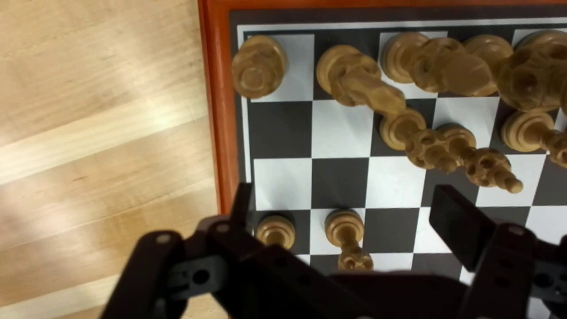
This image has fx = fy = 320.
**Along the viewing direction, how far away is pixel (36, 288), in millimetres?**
That's 290 millimetres.

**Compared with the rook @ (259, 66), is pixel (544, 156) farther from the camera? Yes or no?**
Yes.

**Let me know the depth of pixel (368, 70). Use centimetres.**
The camera is 15.2 centimetres from pixel (368, 70).

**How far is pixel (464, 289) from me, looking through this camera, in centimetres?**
Maybe 8.8 centimetres.

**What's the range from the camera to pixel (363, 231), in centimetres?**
It's about 23.3 centimetres away.

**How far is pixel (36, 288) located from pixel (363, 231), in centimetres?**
Straight line: 29.0 centimetres.

